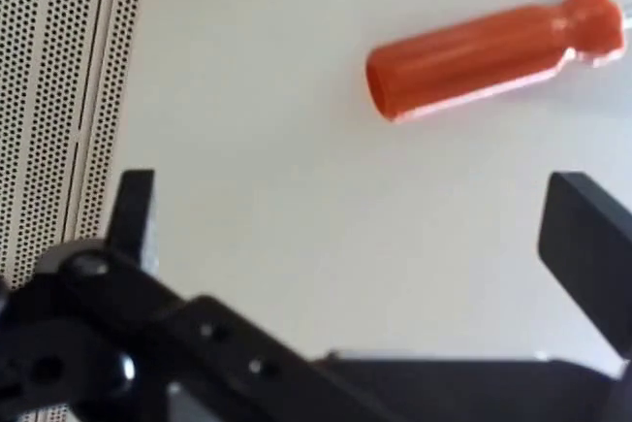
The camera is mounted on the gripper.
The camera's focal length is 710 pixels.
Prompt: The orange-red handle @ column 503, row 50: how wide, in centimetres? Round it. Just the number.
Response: 3

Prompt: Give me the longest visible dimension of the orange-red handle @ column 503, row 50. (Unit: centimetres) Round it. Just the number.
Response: 9

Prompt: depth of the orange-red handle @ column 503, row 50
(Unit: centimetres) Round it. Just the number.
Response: 25

